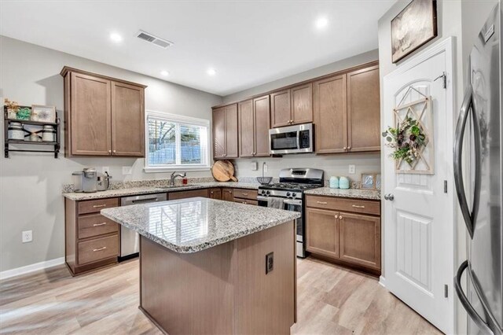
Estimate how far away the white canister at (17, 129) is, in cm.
273.8
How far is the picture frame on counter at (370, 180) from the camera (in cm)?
314.5
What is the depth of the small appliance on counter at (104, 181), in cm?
328.3
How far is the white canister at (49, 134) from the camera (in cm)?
292.8
